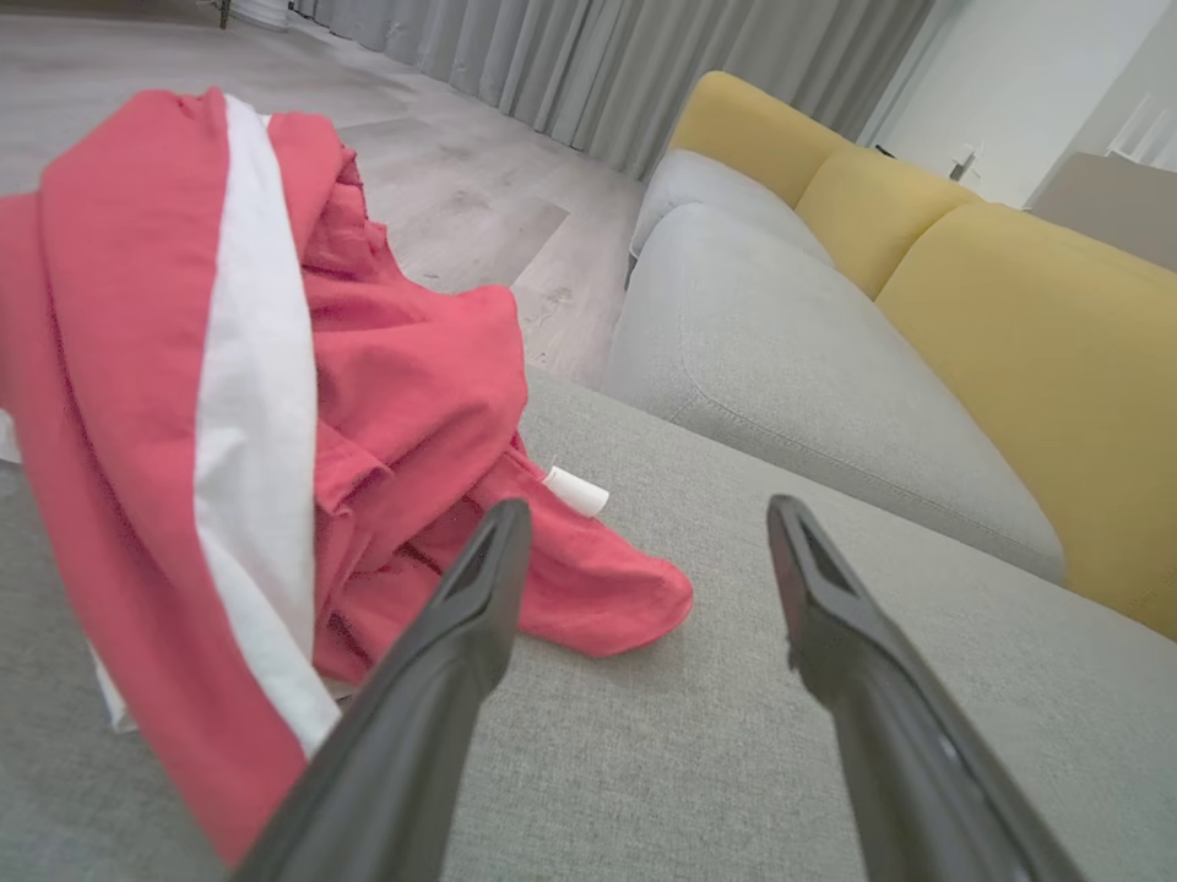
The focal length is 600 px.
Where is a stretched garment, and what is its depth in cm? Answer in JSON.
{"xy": [261, 399], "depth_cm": 14.6}
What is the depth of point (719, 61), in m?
3.033
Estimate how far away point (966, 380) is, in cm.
110.7
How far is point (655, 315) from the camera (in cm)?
82.9
